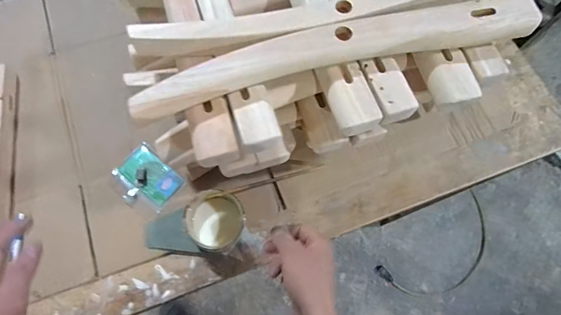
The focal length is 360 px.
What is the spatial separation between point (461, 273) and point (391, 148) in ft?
3.08

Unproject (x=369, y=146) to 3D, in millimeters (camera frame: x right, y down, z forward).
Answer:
(140, -18, 579)

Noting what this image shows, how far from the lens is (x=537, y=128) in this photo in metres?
0.63

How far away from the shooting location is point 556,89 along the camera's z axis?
1631 millimetres

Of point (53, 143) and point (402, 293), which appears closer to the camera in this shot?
point (53, 143)

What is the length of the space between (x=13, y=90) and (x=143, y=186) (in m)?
0.27

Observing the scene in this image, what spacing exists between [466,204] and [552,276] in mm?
360

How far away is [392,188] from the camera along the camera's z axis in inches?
22.27

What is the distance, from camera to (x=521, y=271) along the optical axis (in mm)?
1304

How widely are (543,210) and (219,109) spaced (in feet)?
4.87

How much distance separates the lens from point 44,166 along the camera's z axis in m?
0.53

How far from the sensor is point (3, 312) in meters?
0.28

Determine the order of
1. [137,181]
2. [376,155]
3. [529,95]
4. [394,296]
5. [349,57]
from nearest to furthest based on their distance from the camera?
1. [349,57]
2. [137,181]
3. [376,155]
4. [529,95]
5. [394,296]

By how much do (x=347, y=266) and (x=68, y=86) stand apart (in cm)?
101.0

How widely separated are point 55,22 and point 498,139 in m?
0.79

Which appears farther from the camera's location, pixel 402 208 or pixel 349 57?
pixel 402 208

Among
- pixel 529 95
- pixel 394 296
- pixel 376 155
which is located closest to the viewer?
pixel 376 155

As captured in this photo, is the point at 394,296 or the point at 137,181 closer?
the point at 137,181

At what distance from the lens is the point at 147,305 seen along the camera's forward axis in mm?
484

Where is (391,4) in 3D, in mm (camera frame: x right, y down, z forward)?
(122, -169, 401)

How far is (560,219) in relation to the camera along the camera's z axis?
1393 millimetres

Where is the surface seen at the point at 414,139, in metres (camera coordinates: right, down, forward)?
(0.217, -0.030, 0.596)

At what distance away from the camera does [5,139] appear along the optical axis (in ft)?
1.72
